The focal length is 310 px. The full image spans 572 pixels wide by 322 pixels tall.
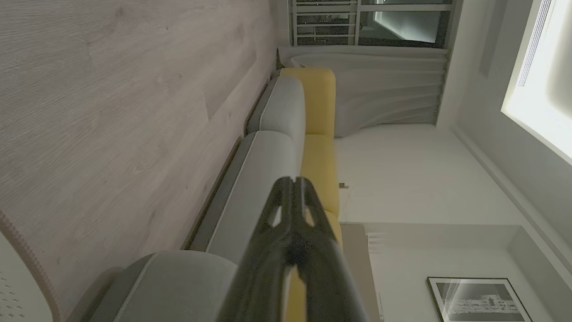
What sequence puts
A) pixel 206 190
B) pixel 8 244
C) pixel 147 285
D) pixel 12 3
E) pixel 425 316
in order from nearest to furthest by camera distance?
pixel 8 244 < pixel 12 3 < pixel 147 285 < pixel 206 190 < pixel 425 316

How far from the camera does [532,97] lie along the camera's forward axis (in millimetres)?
2797

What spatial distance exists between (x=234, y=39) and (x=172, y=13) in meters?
0.78

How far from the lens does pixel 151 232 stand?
3.105 feet

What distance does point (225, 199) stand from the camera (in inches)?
52.42

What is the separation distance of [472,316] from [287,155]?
1.72m

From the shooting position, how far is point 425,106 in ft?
12.31

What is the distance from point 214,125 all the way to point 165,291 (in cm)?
94.8

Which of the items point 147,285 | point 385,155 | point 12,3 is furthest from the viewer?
point 385,155

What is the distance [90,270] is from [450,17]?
410.2 centimetres

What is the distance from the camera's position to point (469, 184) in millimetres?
2867

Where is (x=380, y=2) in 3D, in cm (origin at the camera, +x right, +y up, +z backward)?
(109.8, 186.6, -348.0)

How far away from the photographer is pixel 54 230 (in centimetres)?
60.2

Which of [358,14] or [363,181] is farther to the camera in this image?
[358,14]

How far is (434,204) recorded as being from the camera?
264.7 centimetres

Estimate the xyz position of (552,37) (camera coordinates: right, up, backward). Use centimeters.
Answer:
(242.4, 112.3, -257.0)

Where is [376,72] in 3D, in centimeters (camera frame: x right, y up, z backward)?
(105.2, 104.3, -352.7)

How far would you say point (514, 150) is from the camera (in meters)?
2.85

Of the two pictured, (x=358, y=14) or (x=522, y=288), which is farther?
(x=358, y=14)

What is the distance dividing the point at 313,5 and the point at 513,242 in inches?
123.54

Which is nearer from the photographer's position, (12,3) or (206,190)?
(12,3)

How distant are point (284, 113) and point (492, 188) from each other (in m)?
2.17

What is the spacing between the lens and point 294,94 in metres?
2.44
